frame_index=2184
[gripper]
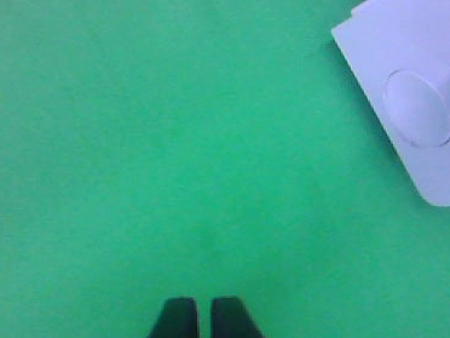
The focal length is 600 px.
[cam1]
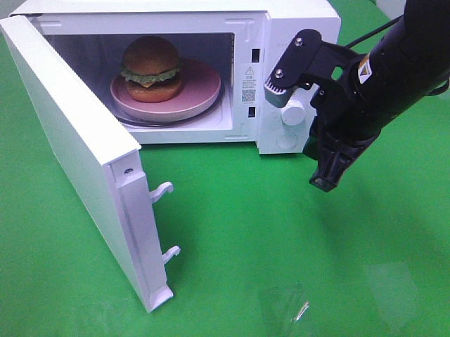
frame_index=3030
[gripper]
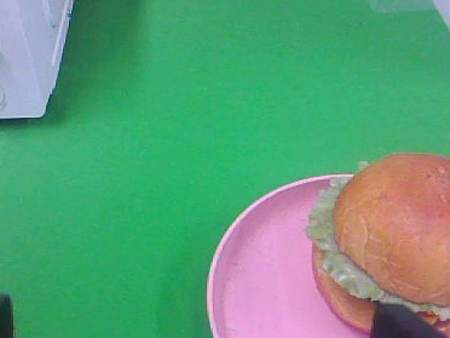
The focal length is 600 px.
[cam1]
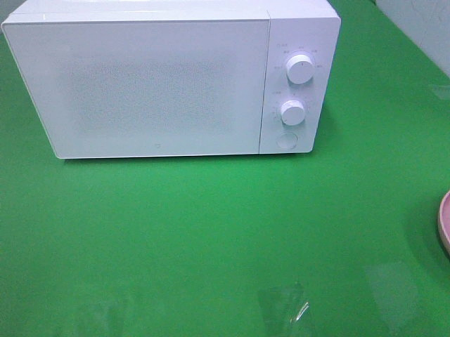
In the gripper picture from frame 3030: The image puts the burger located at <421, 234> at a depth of 12.8 inches.
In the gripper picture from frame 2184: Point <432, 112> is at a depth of 9.1 inches.
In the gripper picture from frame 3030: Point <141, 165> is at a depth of 19.0 inches.
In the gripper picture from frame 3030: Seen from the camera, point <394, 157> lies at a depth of 14.3 inches.
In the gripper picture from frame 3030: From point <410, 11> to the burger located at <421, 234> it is 15.2 inches.
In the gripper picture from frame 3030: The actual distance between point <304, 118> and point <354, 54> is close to 4.3 inches.
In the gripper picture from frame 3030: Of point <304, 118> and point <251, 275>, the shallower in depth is point <251, 275>.
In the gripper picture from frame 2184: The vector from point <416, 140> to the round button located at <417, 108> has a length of 0.7 inches.
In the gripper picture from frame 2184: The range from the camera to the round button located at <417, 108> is 9.4 inches.
